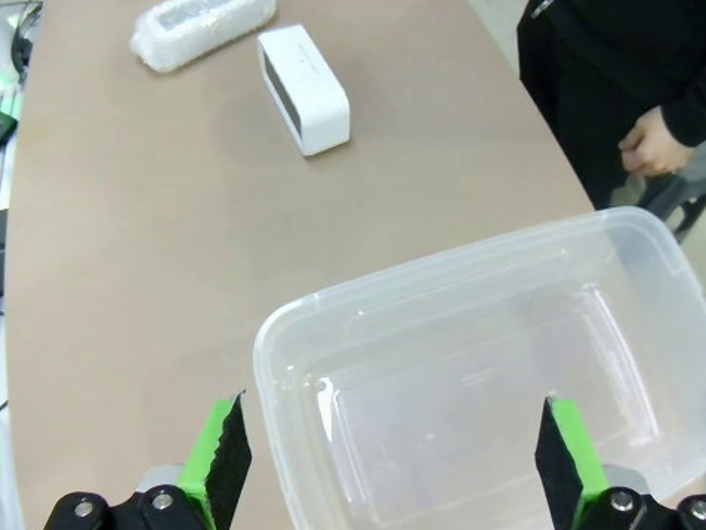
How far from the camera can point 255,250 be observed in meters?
0.483

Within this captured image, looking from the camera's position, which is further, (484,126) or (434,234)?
(484,126)

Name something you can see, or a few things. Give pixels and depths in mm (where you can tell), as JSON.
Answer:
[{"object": "clock", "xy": [307, 91], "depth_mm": 474}, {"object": "clear tub", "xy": [484, 256]}]

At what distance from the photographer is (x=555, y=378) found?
1.397 ft

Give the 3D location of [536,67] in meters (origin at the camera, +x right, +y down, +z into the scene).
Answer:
(0.285, -0.308, 0.765)

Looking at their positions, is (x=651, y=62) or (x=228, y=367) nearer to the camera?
(x=228, y=367)

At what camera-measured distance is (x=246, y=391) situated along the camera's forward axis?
1.384ft

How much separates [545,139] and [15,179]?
0.592m

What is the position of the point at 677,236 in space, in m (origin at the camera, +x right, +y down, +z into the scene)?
(0.989, -0.086, 1.435)

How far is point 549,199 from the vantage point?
50.2 cm

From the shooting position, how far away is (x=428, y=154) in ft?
1.723

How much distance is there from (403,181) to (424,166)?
2.8 centimetres

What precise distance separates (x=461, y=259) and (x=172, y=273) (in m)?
0.264

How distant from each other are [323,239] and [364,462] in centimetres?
20.0

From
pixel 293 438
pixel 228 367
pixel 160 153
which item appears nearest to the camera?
pixel 293 438

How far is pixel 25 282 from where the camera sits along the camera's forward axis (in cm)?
47.4

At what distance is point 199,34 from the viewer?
558mm

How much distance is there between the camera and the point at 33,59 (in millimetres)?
616
